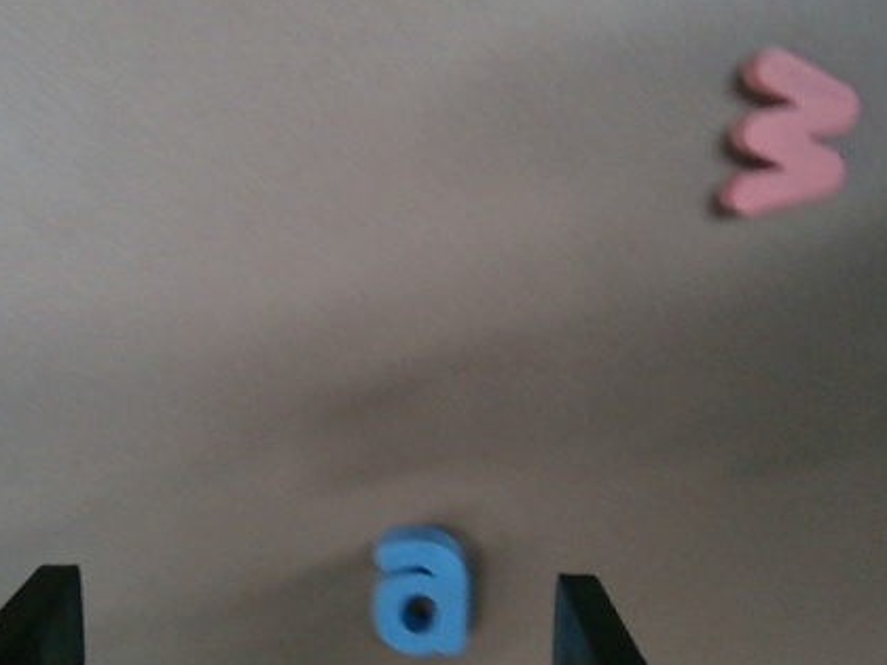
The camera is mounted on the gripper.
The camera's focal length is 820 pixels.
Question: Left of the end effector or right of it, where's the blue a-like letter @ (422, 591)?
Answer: right

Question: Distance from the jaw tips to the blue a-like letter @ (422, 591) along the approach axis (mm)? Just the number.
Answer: 45

